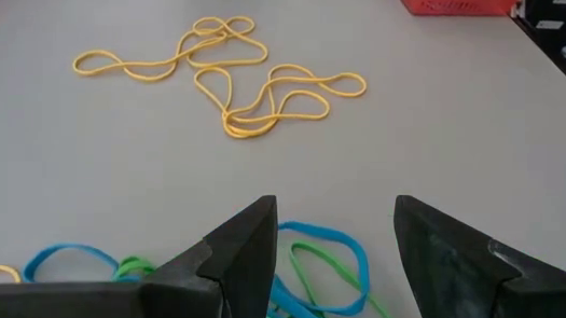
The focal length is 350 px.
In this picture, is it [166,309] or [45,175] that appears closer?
[166,309]

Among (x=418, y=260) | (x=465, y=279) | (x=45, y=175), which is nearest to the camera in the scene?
(x=465, y=279)

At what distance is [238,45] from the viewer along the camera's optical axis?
0.321m

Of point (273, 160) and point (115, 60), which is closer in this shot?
point (273, 160)

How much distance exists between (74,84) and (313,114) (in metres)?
0.184

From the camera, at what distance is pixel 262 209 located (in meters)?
0.094

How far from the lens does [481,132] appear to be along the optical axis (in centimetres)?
27.4

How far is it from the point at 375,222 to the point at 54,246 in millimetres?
179

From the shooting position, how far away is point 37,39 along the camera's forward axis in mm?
305

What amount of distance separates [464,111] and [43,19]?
383mm

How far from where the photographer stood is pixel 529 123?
0.938ft

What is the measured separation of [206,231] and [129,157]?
0.250ft

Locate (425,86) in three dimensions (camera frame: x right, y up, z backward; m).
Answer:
(0.129, 0.065, -0.306)

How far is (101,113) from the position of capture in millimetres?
257

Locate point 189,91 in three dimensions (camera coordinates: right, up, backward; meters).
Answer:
(-0.073, 0.054, -0.278)

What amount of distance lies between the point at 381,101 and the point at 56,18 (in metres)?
0.302

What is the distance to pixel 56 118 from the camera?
0.252 meters

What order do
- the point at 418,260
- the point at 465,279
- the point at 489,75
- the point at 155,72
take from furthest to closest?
the point at 489,75, the point at 155,72, the point at 418,260, the point at 465,279

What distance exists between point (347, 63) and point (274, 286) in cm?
21.7

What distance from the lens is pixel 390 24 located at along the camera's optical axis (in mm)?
370

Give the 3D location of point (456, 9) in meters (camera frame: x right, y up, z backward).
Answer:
(0.201, 0.173, -0.386)

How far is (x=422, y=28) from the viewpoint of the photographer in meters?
0.370

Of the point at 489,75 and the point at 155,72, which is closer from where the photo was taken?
the point at 155,72
